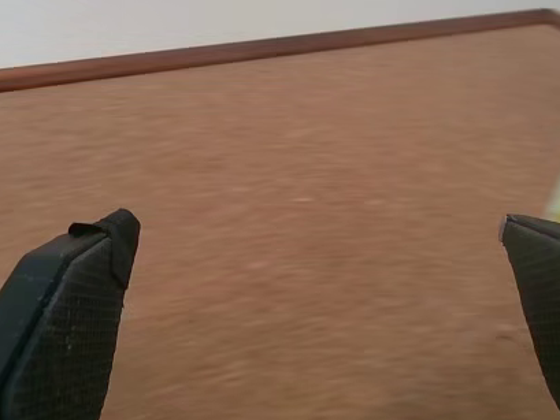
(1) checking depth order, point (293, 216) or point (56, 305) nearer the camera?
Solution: Point (56, 305) is nearer the lens.
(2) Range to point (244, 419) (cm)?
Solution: Roughly 13.0 centimeters from the viewpoint.
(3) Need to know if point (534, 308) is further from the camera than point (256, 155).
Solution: Nope.
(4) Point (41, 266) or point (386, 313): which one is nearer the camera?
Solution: Point (41, 266), I think.
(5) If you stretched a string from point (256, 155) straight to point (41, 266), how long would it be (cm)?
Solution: Around 14.0 centimeters, point to point.
